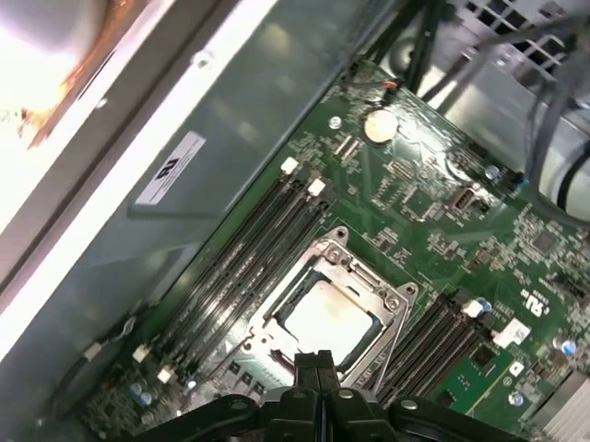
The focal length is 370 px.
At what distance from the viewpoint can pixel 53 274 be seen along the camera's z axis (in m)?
0.086

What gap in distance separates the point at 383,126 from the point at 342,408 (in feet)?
0.551

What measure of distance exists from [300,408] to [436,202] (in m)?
0.165

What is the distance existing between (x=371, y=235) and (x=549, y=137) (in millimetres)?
104

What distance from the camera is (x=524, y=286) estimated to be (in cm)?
22.3

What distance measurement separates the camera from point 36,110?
26.0 centimetres

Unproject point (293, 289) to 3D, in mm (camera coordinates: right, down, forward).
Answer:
(0, 40, 228)

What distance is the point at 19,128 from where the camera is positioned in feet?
0.861

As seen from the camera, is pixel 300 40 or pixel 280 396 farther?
pixel 300 40

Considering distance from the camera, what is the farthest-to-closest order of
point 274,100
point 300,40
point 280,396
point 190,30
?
point 274,100 → point 300,40 → point 280,396 → point 190,30

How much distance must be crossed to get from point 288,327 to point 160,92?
172mm

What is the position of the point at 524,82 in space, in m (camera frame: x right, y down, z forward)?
(0.149, -0.092, 0.233)

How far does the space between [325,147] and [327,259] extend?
7.0 centimetres

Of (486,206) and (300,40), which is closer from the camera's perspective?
(300,40)

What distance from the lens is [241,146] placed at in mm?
171

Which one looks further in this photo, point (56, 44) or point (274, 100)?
point (56, 44)

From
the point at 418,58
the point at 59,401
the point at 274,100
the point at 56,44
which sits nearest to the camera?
the point at 274,100

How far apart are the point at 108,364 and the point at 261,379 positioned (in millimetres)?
102

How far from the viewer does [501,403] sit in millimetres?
224

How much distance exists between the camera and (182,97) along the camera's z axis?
8.3 cm

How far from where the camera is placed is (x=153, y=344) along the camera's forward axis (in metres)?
0.230

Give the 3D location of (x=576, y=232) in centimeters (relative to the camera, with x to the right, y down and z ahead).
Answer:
(17.3, 0.5, 22.0)

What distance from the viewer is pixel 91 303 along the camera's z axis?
0.152 metres
